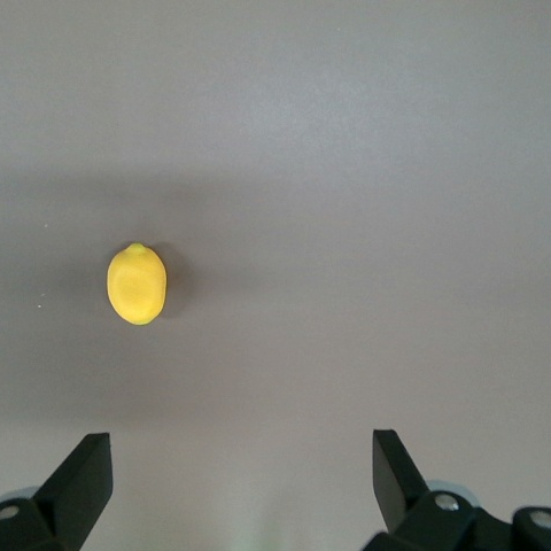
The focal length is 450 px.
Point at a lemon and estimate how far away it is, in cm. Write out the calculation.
Position in the image: (137, 282)
Endpoints: (137, 242), (137, 325)
Size in pixels = 325 - 242 = 83 px
Physical size ≈ 8.9 cm
Depth = focal length · physical size / size in pixels = 450 · 8.9 / 83 = 48.3 cm
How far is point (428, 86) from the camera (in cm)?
47.1
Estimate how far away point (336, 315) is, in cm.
54.1
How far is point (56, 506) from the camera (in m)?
0.11
